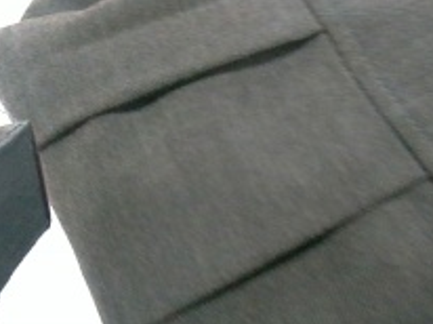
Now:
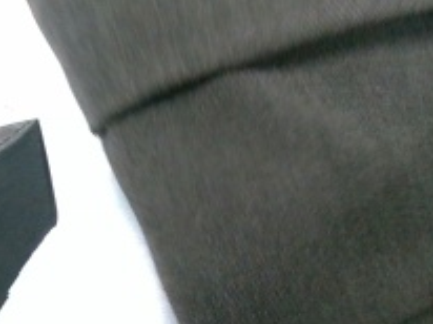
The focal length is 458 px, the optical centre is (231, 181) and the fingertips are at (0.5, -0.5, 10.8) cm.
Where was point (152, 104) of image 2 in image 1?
[64, 136]
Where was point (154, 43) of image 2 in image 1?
[64, 96]
